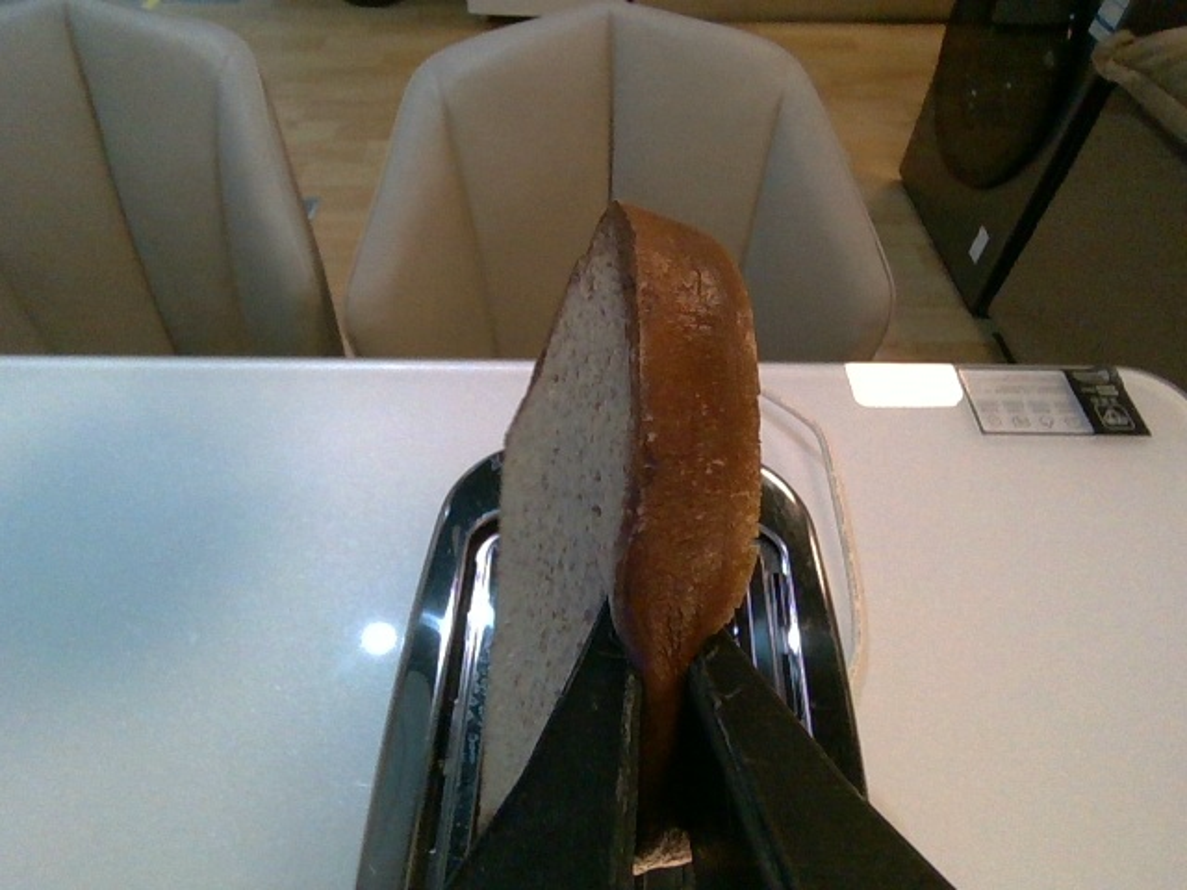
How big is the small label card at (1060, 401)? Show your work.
Actual size ≈ 13.3 cm
Edge pixels: (969, 401), (1130, 401)
Size in the image = 1130 − 969 = 161 px
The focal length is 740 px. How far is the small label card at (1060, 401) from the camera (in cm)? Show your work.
Distance from the camera = focal length × actual size ÷ size in the image = 740 × 13.3 ÷ 161 = 61.1 cm
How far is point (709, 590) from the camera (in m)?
0.08
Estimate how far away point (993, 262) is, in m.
1.70
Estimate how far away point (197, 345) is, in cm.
82.0
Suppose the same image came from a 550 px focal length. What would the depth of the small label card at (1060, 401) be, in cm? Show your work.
Distance from the camera = focal length × actual size ÷ size in the image = 550 × 13.3 ÷ 161 = 45.4 cm
